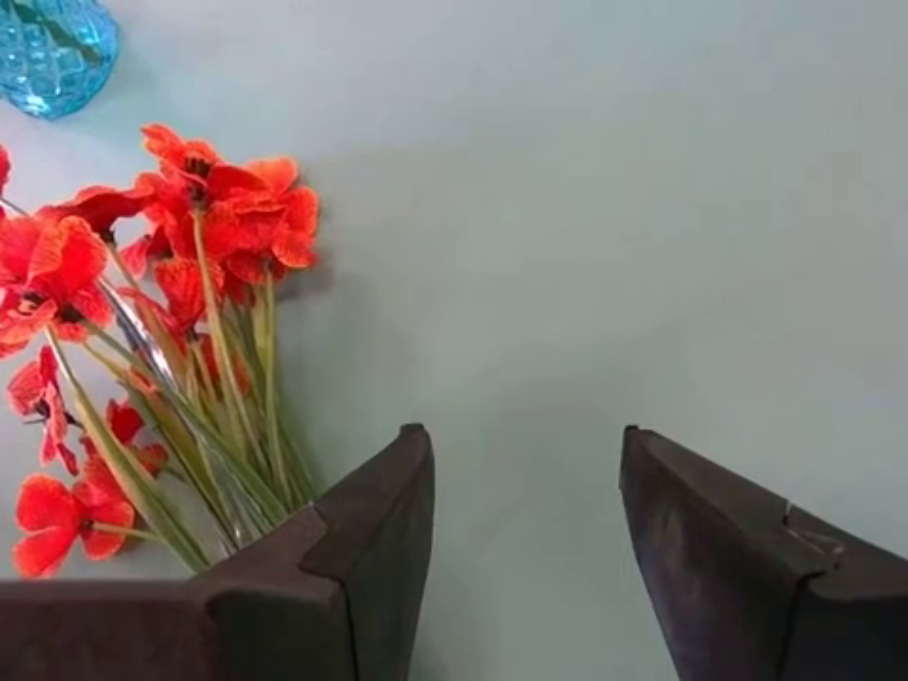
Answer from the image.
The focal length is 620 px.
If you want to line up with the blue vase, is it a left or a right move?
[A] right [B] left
B
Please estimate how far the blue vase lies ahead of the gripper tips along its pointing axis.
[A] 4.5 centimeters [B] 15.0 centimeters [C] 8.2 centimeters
B
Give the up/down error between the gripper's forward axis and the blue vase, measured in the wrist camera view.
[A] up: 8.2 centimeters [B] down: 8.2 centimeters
A
